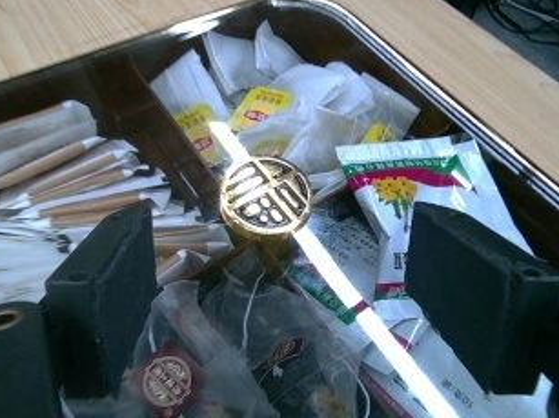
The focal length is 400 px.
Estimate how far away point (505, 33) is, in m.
1.430
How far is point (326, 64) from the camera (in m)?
0.255
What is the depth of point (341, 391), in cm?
13.2
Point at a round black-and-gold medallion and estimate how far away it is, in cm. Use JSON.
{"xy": [264, 186], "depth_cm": 13.8}
